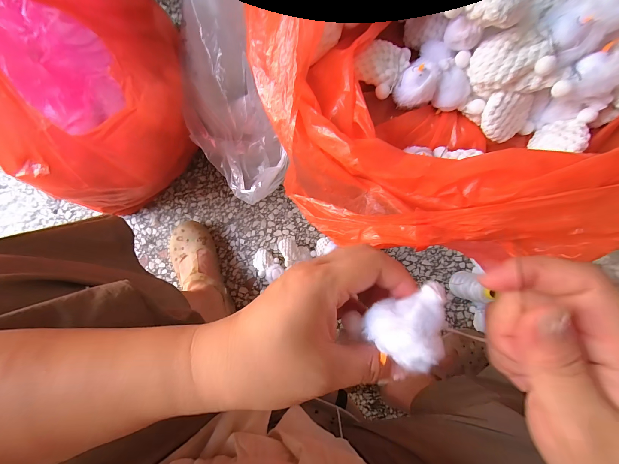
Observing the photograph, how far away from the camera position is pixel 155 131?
39.3 centimetres

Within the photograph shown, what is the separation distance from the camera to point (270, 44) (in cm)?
22.0

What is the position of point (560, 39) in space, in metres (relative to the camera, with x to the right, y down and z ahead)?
(0.191, -0.146, 0.202)

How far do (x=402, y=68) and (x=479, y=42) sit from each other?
0.062m

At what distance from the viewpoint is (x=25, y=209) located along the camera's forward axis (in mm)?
611

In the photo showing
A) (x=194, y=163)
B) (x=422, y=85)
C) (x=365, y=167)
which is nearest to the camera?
(x=365, y=167)

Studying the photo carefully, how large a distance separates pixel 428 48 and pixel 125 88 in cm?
33.2

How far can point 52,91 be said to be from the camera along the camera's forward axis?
13.95 inches

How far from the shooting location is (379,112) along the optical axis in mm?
263

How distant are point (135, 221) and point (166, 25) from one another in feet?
1.286

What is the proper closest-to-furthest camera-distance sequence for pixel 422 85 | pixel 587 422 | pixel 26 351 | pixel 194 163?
pixel 587 422 → pixel 26 351 → pixel 422 85 → pixel 194 163

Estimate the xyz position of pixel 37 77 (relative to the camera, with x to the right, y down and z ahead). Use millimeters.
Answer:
(-349, -198, 341)

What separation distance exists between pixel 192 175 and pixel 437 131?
52.2cm

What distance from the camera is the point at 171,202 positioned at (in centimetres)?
60.2

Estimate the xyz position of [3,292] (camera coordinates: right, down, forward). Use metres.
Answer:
(-0.222, 0.044, 0.193)

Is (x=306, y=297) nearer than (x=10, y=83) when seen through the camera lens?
Yes

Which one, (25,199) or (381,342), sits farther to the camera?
(25,199)

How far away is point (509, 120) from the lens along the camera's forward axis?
0.773 ft

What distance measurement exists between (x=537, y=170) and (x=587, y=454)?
16.5 centimetres

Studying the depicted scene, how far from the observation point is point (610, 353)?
0.341 ft

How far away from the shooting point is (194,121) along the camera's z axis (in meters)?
0.424

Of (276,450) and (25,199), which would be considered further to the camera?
(25,199)

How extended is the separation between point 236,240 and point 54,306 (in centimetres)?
40.2
